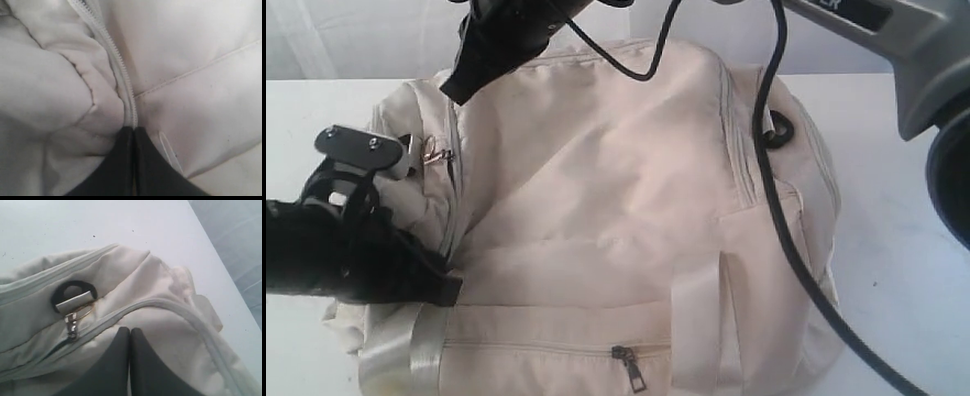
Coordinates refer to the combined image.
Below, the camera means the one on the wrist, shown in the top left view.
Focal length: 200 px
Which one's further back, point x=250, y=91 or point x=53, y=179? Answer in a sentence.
Of point x=250, y=91 and point x=53, y=179, the camera is farther from point x=250, y=91.
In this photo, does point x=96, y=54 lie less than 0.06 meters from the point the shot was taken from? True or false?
false
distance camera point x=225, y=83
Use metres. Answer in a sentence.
Point x=225, y=83 lies at roughly 0.136 meters from the camera.
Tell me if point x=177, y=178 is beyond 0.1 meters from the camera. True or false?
false
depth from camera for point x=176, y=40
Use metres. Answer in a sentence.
Along the camera's viewing axis, point x=176, y=40 is 0.132 meters out.
